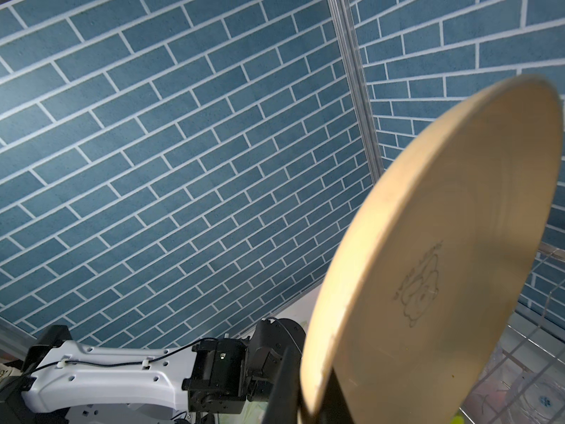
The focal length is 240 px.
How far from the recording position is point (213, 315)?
2.523ft

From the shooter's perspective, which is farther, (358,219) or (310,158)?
(310,158)

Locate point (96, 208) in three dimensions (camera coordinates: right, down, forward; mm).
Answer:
(-412, -4, 576)

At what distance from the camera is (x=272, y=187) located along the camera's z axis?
0.69 metres

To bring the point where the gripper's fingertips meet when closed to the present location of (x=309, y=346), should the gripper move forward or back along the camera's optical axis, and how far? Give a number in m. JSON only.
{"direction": "back", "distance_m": 0.025}

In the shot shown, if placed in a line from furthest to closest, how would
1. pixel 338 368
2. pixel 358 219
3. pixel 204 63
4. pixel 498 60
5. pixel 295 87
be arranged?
pixel 295 87
pixel 204 63
pixel 498 60
pixel 338 368
pixel 358 219

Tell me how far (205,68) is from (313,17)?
28.1 cm

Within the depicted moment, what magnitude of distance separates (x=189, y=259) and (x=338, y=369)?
0.65 meters

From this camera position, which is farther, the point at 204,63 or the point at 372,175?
the point at 372,175

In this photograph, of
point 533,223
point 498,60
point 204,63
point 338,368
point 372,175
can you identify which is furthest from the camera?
point 372,175

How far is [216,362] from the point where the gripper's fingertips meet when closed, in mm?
295

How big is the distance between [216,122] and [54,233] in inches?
16.46

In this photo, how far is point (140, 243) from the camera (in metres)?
0.63

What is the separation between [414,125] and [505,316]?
0.49m

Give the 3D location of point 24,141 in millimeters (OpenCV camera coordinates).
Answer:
(-483, -123, 504)

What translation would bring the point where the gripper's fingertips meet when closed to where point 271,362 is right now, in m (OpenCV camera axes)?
(-0.021, 0.129, 0.213)

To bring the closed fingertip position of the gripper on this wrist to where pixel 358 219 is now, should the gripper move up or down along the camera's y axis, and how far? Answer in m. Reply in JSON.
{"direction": "up", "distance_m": 0.052}

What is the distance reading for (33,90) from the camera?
485 mm

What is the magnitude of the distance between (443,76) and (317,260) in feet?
1.94

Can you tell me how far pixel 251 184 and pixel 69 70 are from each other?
396mm

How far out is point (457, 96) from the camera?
422mm

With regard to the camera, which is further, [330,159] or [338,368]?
[330,159]

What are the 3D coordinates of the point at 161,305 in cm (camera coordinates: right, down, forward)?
(-34.0, 25.0, 70.1)

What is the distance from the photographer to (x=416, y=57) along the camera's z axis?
18.31 inches

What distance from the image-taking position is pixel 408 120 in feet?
1.84

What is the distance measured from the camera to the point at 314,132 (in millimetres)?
673

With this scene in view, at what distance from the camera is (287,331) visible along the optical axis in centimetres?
32.2
